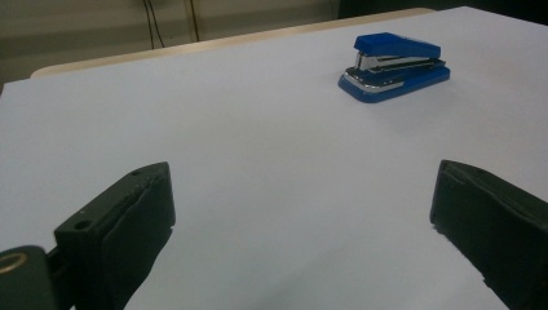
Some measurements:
Operator: Can you tell if the stapler at pixel (394, 66) is more than 690 millimetres away from the camera? Yes or no?
Robot: no
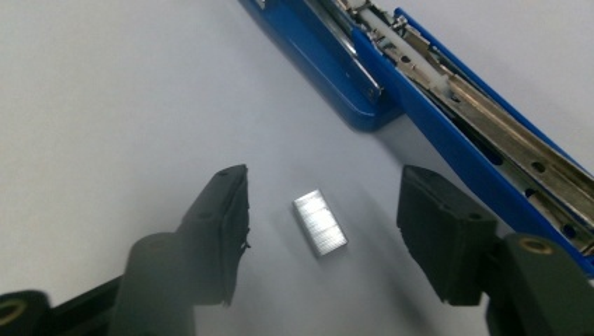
Operator: Can you tell if point (224, 84) is more than 100 millimetres away from the camera? Yes or no?
Robot: yes
